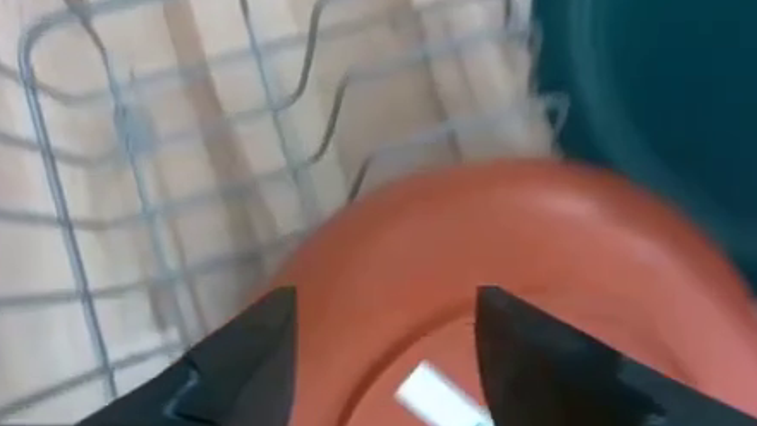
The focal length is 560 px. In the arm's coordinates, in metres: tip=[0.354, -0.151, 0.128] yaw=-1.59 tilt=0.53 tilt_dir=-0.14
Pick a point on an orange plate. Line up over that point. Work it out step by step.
Orange plate: pixel (545, 229)
Going straight down, the gripper lands at: (377, 310)
Error right in the image ≈ 0.050 m
Error up in the image ≈ 0.024 m
Image right, in the arm's axes = (cos(yaw), sin(yaw)) = (cos(-1.59), sin(-1.59)) = (-0.019, -1.000)
Image up, in the arm's axes = (-sin(yaw), cos(yaw)) = (1.000, -0.019)
Move = error right · image right + error up · image up = 0.050 · (-0.019, -1.000) + 0.024 · (1.000, -0.019) = (0.023, -0.050) m
Target = tip + move = (0.354, -0.151) + (0.023, -0.050) = (0.377, -0.201) m
Length of the move = √(0.023² + (-0.050)²) = 0.055 m
Lined up to begin with (within 0.02 m)? 0.055 ≥ 0.02, so no
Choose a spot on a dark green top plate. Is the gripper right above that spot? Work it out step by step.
Dark green top plate: pixel (720, 14)
Going straight down, the gripper lands at: (377, 310)
Error right in the image ≈ 0.127 m
Error up in the image ≈ 0.106 m
Image right, in the arm's axes = (cos(yaw), sin(yaw)) = (cos(-1.59), sin(-1.59)) = (-0.019, -1.000)
Image up, in the arm's axes = (-sin(yaw), cos(yaw)) = (1.000, -0.019)
Move = error right · image right + error up · image up = 0.127 · (-0.019, -1.000) + 0.106 · (1.000, -0.019) = (0.104, -0.129) m
Target = tip + move = (0.354, -0.151) + (0.104, -0.129) = (0.458, -0.280) m
Length of the move = √(0.104² + (-0.129)²) = 0.166 m
Lined up (within 0.02 m)? 0.166 ≥ 0.02, so no
